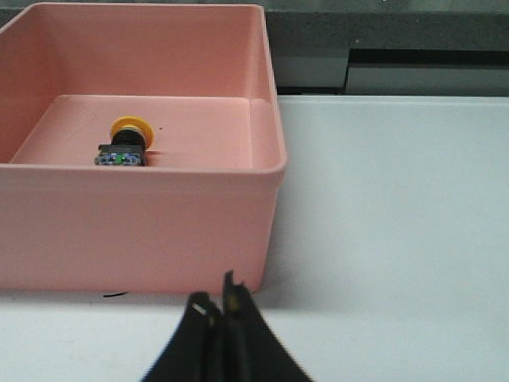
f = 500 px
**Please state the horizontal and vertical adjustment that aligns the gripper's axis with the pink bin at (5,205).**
Left 11.8 cm and down 3.2 cm.

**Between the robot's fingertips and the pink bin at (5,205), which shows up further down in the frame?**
The robot's fingertips.

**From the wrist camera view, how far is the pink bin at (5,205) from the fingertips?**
19.9 cm.

